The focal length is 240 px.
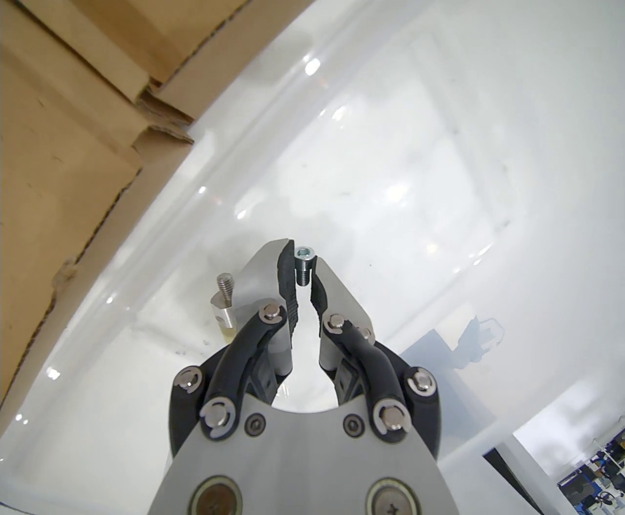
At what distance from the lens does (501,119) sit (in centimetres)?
14.4

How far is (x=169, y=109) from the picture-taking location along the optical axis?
0.082m

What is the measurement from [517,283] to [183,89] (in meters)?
0.284

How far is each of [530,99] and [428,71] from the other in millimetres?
83

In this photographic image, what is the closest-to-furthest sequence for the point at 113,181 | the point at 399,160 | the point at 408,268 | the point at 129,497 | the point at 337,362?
the point at 113,181 < the point at 337,362 < the point at 399,160 < the point at 408,268 < the point at 129,497

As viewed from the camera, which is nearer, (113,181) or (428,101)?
(113,181)

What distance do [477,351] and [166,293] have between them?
1.000 feet

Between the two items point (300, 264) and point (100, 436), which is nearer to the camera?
point (300, 264)

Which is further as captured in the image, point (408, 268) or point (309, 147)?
point (408, 268)

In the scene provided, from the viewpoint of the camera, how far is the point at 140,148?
68mm

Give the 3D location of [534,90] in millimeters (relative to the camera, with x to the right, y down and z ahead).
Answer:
(154, -115, 139)

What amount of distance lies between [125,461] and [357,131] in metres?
0.338

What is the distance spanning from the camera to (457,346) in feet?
0.773

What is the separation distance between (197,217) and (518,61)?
21.9cm

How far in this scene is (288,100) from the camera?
0.117 m

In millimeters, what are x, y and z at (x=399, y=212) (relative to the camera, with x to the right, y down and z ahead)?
(65, -34, 159)

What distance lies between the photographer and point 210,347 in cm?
17.0

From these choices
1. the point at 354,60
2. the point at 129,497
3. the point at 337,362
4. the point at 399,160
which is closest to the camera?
the point at 337,362

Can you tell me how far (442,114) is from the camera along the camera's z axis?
13.6 centimetres

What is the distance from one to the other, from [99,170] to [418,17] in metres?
0.164

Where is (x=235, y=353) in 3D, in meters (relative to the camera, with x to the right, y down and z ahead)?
(-0.022, 0.030, 0.077)

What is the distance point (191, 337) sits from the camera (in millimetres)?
164

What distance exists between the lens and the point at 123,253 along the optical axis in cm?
13.1
